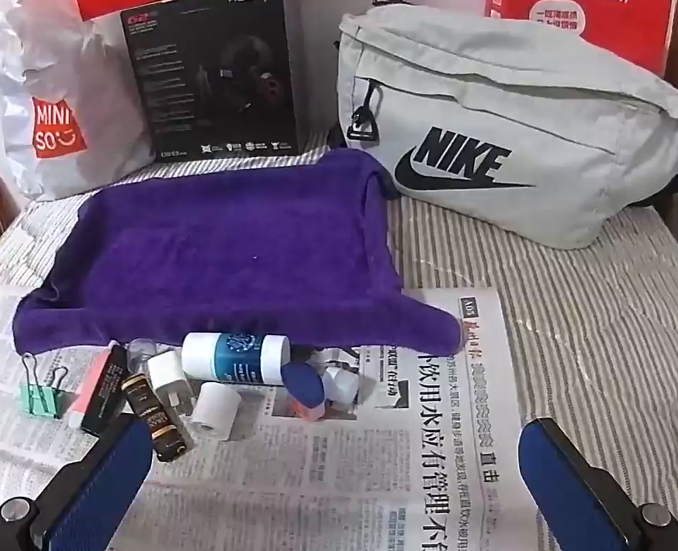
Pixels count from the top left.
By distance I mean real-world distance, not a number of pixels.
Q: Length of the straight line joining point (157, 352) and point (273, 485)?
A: Going straight from point (157, 352) to point (273, 485) covers 15.4 centimeters.
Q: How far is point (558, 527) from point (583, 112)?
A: Taking depth into account, point (558, 527) and point (583, 112) are 36.5 centimeters apart.
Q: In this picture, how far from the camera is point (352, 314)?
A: Seen from the camera, point (352, 314) lies at a depth of 31.6 centimeters.
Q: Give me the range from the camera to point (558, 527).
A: The camera's distance to point (558, 527) comes out to 7.5 centimeters.
